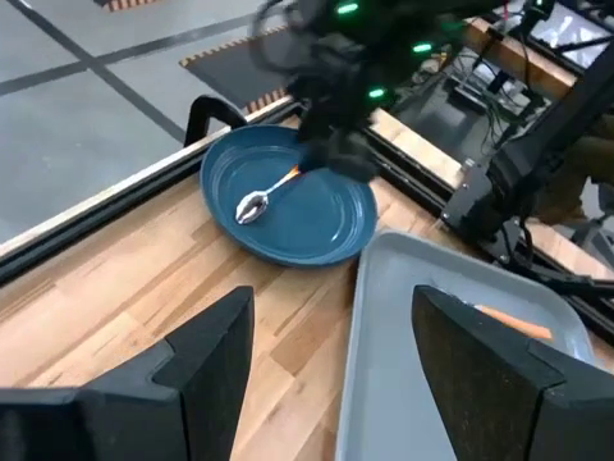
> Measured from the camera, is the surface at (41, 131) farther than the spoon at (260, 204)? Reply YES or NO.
YES.
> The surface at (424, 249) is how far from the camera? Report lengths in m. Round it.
Roughly 0.61 metres.
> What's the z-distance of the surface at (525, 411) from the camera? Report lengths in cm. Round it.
Roughly 6 centimetres.
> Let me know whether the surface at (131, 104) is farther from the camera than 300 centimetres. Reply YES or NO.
NO.
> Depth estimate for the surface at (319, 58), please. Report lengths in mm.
Roughly 383 millimetres.
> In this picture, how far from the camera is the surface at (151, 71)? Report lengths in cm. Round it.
Roughly 215 centimetres.
